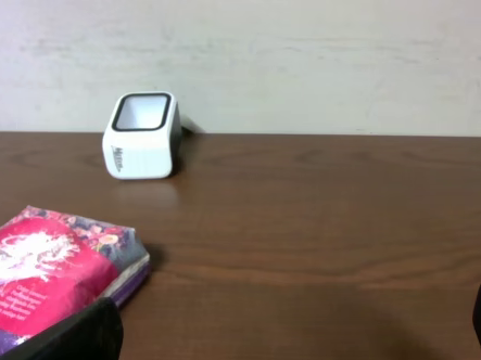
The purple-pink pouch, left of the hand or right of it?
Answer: left
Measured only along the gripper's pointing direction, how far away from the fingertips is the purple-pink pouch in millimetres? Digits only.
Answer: 143
